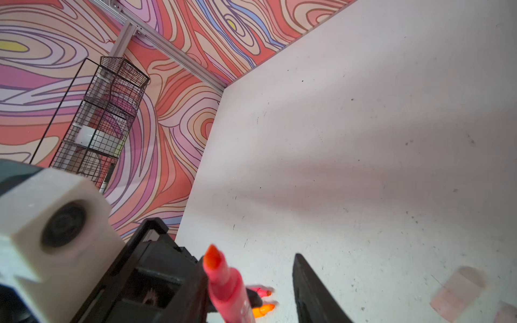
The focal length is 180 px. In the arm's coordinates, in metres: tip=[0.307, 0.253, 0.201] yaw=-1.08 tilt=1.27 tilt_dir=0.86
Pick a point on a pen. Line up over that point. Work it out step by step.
Pen: at (223, 282)
Going straight down, the gripper lands at: (375, 282)
Gap right in the image ≈ 0.007 m, ignoring height (the point only appears left of the landing spot because of the viewpoint)
Gap up in the image ≈ -0.008 m
Image right, in the arm's axes = (cos(yaw), sin(yaw)) = (cos(-1.08), sin(-1.08)) = (0.471, -0.882)
Image up, in the arm's axes = (-sin(yaw), cos(yaw)) = (0.882, 0.471)
Move = gap right × image right + gap up × image up = 0.007 × (0.471, -0.882) + (-0.008) × (0.882, 0.471) = (-0.004, -0.010) m
New position = tip + move = (0.307, 0.253) + (-0.004, -0.010) = (0.303, 0.243) m
Distance to move = √((-0.004)² + (-0.010)²) = 0.011 m
Lined up already (within 0.02 m)? 0.011 < 0.02, so yes
